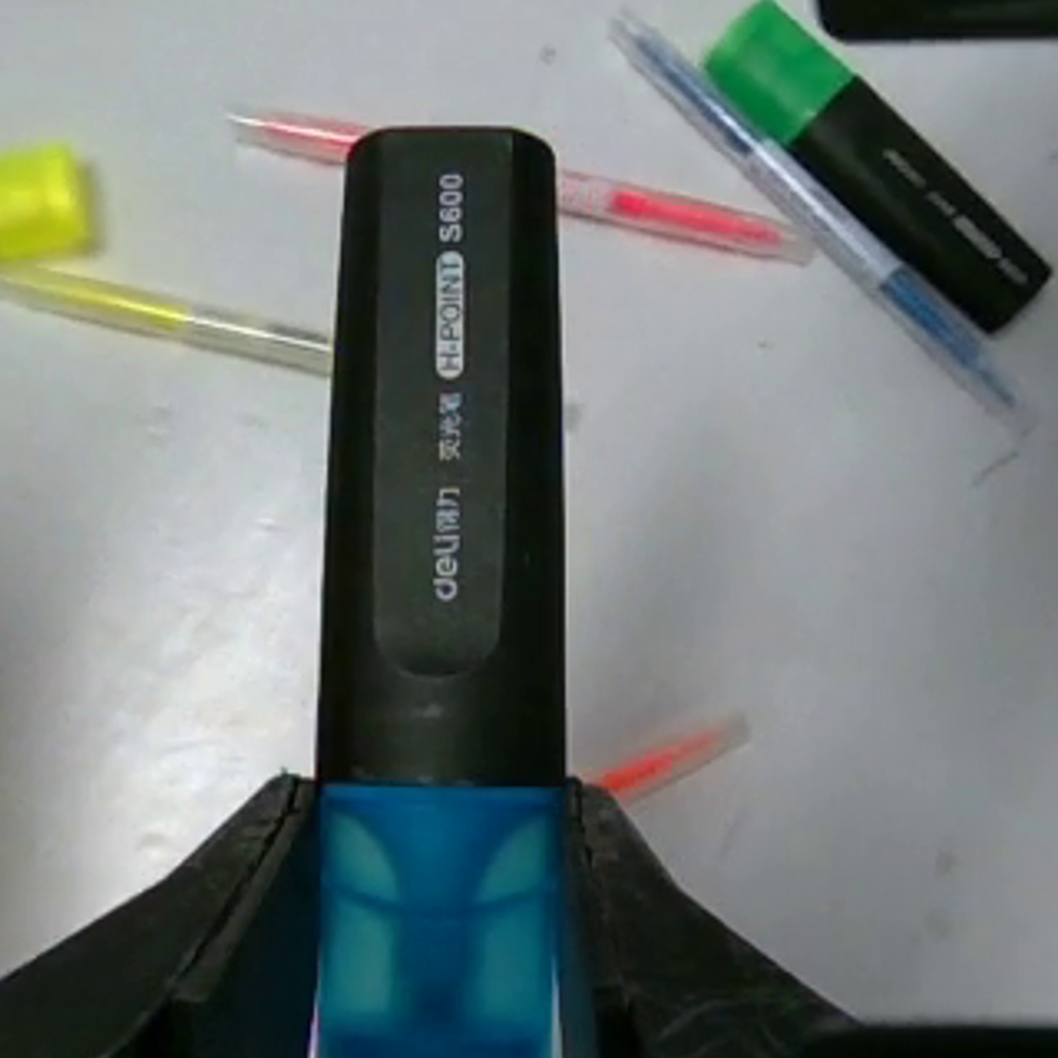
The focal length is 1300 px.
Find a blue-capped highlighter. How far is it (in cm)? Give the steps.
Pixel: (441, 570)
Edges: (325, 608), (563, 608)
Size in the image = 563 - 325 = 238 px
Actual size ≈ 2.6 cm
Distance = focal length * actual size / size in the image = 1300 * 2.6 / 238 = 14.2 cm
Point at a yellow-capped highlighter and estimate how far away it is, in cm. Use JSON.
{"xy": [18, 206], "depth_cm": 32.4}
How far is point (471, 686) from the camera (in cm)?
13.6
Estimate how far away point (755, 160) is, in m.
0.34
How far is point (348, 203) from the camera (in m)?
0.15
